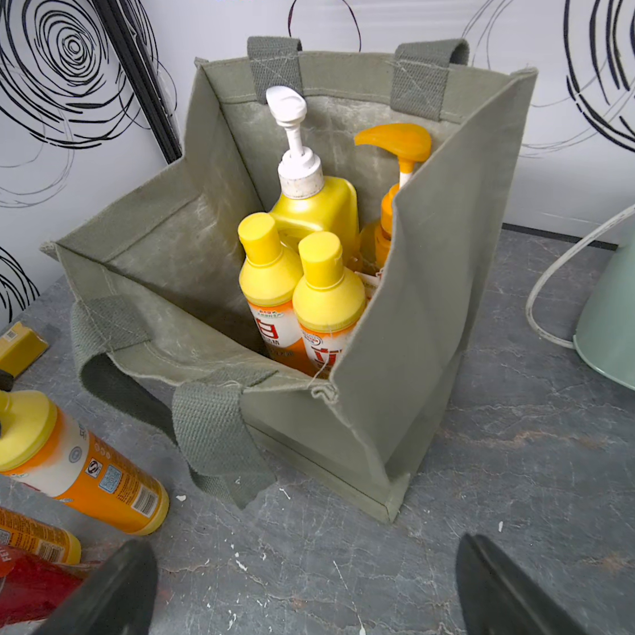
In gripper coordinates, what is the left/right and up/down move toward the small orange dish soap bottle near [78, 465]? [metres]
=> left: 0.176 m, down: 0.124 m
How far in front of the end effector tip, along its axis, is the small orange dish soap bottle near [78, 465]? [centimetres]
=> 15.7 cm
